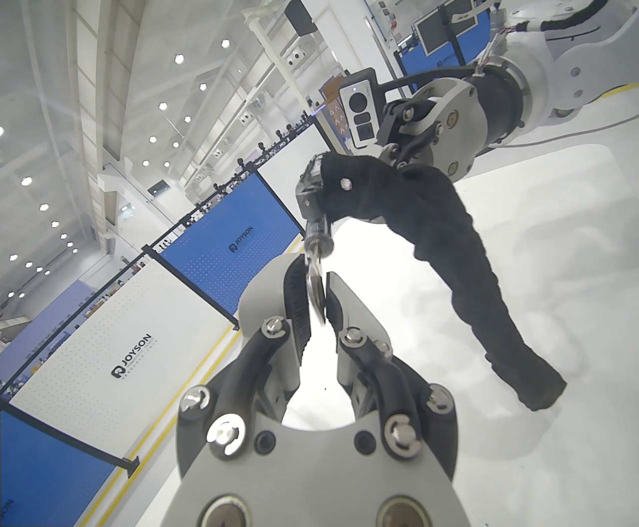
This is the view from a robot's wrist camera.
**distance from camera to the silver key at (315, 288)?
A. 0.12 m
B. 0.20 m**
A

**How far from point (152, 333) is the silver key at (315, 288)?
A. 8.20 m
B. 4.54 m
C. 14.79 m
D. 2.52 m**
D

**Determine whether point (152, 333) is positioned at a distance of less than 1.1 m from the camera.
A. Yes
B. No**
B

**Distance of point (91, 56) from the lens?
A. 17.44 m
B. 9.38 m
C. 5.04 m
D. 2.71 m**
D

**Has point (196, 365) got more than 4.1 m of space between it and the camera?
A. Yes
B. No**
B

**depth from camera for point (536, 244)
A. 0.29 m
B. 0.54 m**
A

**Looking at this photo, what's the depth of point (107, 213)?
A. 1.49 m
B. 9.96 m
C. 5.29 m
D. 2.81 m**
C

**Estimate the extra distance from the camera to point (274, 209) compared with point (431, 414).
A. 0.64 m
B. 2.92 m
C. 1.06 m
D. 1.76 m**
B

